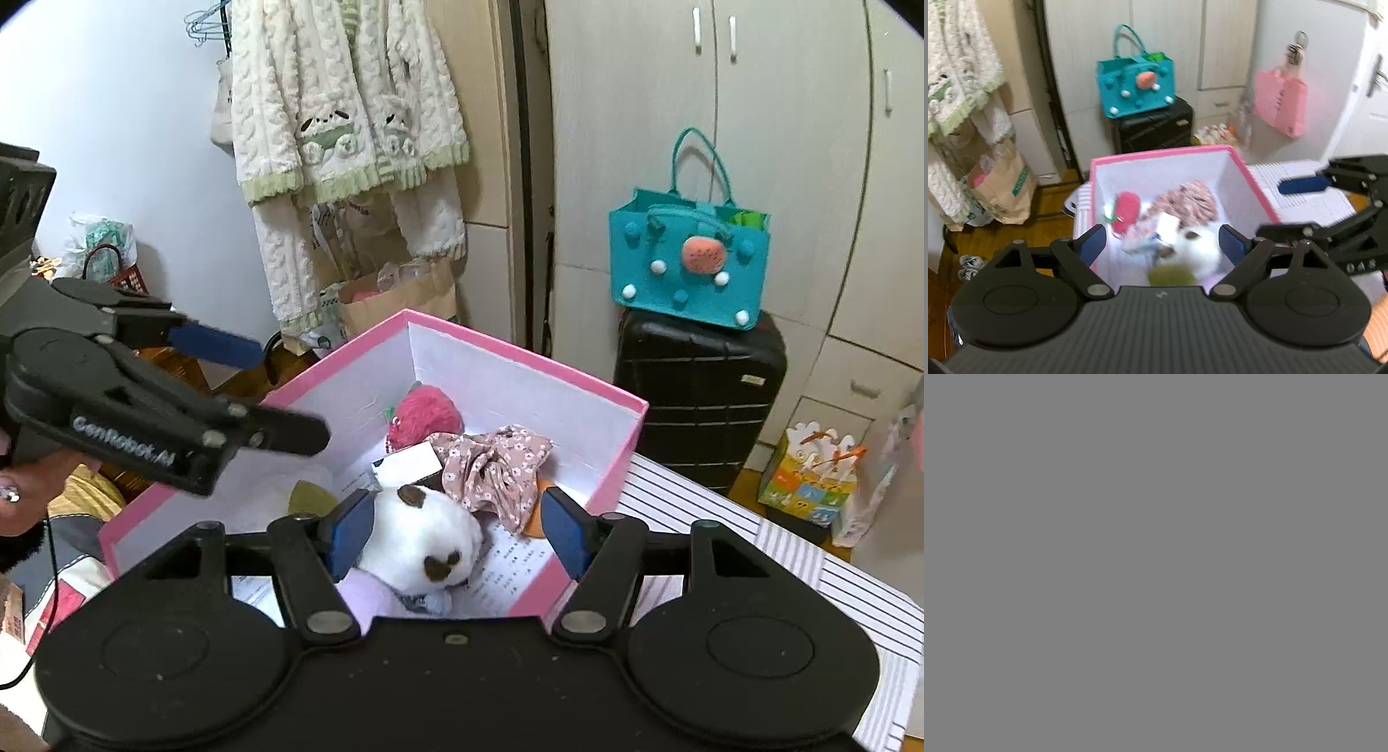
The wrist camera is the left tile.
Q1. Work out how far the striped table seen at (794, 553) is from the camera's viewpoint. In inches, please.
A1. 9.7

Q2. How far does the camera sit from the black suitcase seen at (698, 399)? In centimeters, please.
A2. 75.3

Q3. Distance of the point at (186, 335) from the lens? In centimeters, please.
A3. 19.2

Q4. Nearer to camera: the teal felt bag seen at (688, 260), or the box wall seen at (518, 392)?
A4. box wall

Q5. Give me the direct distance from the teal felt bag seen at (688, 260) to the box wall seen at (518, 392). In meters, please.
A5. 0.527

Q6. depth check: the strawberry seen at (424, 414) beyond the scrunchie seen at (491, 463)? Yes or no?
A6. yes

